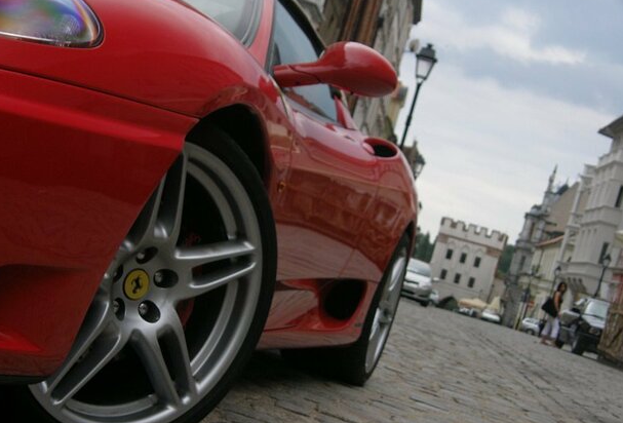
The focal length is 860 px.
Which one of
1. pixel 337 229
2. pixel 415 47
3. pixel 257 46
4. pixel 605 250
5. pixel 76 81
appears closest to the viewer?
pixel 76 81

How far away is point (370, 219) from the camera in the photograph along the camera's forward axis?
12.4 feet

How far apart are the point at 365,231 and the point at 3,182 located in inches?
90.3

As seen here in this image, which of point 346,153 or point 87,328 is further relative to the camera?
point 346,153

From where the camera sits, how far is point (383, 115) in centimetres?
4692

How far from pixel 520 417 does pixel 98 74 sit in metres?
4.02

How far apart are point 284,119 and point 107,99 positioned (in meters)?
1.01

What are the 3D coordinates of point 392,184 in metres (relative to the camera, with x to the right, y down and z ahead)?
(0.39, -0.13, 4.08)

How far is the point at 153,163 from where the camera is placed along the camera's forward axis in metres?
1.91

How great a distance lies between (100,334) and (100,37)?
72cm

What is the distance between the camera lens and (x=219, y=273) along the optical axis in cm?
239

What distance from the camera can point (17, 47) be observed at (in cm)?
167

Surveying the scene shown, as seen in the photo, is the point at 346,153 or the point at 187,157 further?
the point at 346,153

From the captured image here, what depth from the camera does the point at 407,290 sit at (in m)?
27.5

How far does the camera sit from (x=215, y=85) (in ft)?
7.01

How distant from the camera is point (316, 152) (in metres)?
3.07

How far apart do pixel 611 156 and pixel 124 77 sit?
65311 mm

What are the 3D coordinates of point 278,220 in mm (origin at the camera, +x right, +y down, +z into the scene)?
(-106, 28, 2762)

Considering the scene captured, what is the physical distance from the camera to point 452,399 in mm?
5103

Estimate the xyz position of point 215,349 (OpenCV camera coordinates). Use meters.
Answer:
(-0.27, 0.39, 2.43)

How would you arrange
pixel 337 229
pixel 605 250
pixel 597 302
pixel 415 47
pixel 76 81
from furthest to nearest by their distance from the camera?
pixel 605 250 > pixel 597 302 > pixel 415 47 > pixel 337 229 > pixel 76 81

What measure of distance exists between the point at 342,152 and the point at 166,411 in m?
1.47
